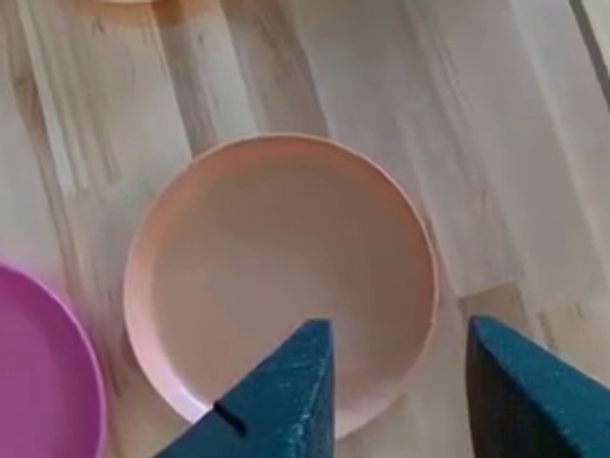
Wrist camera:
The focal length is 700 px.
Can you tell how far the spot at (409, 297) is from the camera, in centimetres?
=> ~41.9 centimetres
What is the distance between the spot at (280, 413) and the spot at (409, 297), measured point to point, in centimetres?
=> ~35.3 centimetres
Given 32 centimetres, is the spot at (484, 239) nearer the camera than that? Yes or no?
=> no
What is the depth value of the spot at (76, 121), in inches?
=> ~18.1 inches
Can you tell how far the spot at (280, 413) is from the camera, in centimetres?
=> ~7.2 centimetres
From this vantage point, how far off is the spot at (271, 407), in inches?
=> ~2.9 inches
